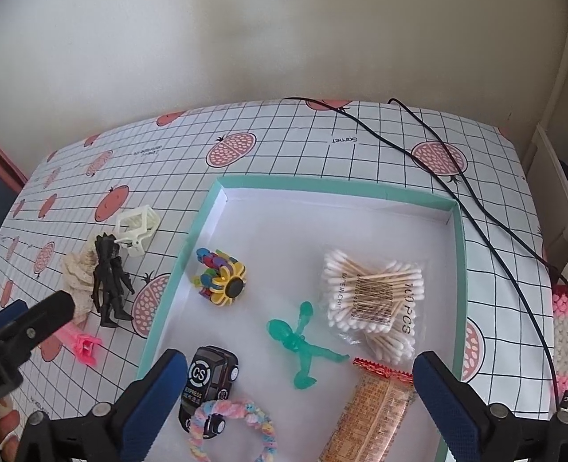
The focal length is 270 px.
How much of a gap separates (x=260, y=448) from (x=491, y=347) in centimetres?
19.9

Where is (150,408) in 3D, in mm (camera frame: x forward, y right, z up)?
(64, -43, -54)

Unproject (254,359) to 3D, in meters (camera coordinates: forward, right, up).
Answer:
(0.193, -0.024, -0.100)

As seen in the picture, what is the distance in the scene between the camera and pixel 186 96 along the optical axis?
0.468m

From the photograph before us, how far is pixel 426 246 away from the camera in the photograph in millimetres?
202

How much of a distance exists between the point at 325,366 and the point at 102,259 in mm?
247

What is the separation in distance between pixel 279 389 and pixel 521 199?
0.300m

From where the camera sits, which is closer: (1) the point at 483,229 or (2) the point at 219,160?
(1) the point at 483,229

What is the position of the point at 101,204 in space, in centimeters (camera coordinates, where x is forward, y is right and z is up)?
(36.6, -29.5, 5.2)

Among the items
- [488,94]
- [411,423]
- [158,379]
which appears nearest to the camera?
[158,379]

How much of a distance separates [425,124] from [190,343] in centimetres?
34.6

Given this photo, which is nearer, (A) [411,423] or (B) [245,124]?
(A) [411,423]

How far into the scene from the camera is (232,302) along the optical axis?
8.79 inches

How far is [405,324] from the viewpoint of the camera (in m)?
0.156

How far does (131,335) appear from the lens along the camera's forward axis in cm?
23.8

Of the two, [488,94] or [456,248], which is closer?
[456,248]

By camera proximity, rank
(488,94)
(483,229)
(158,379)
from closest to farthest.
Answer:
(158,379) → (483,229) → (488,94)

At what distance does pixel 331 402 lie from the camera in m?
0.162

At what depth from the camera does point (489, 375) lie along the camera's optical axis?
14.1cm

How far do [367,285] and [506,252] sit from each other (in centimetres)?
14.6

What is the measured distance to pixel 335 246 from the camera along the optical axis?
0.224 metres

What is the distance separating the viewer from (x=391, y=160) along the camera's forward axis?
261 millimetres

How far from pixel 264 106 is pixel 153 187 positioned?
193mm
